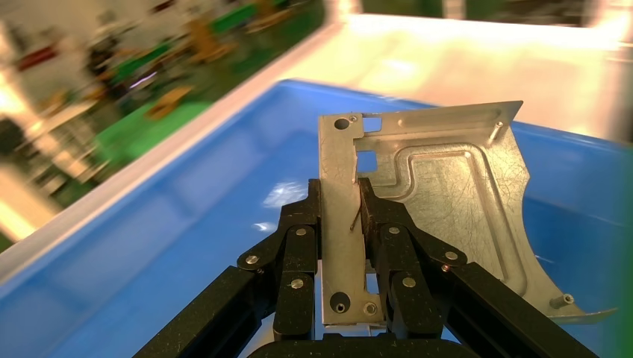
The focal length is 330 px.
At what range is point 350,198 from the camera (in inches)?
6.30

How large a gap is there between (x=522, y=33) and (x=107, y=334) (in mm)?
693

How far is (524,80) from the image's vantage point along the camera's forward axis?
1.471 feet

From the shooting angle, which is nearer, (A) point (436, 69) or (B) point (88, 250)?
(B) point (88, 250)

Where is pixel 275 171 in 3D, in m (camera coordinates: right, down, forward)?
(-0.054, -0.014, 0.416)

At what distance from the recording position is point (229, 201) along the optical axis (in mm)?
396

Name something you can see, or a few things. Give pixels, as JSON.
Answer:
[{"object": "blue tray", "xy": [172, 201]}]

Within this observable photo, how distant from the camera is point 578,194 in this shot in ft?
0.874

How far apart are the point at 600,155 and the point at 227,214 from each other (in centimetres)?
35.2

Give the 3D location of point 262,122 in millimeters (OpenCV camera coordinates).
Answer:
(-71, -78, 419)

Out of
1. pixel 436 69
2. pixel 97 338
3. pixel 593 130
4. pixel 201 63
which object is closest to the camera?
pixel 97 338

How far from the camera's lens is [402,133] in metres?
0.191

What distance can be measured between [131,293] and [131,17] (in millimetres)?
3804

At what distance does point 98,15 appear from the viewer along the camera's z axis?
309.5 centimetres

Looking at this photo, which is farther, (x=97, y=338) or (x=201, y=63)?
(x=201, y=63)

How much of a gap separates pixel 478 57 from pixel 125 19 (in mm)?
3752

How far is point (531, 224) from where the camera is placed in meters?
0.279

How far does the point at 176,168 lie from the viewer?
0.353 meters
